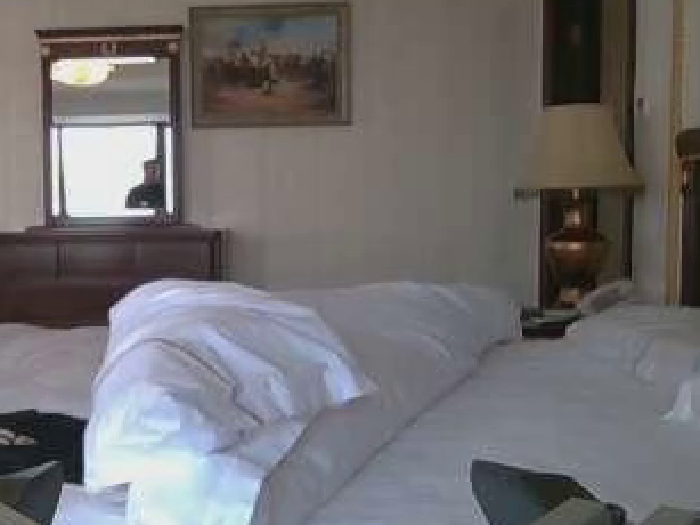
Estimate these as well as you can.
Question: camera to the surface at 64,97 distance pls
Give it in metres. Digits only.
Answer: 4.199

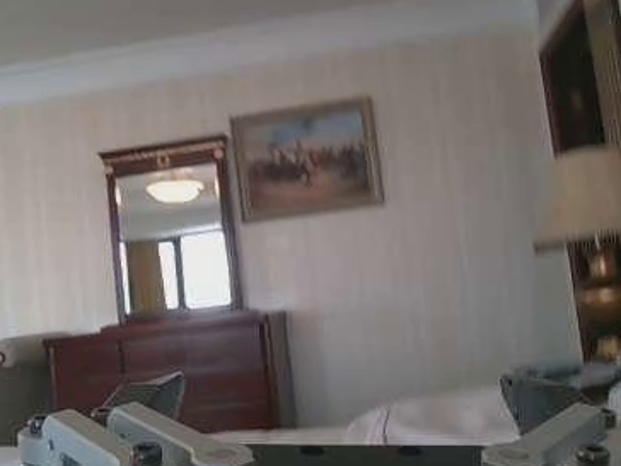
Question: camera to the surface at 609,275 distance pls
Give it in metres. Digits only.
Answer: 2.145

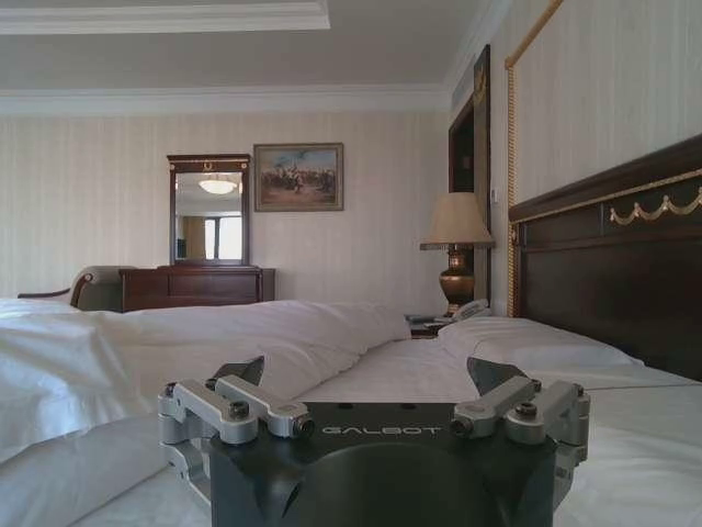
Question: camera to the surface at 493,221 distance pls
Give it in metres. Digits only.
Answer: 2.450

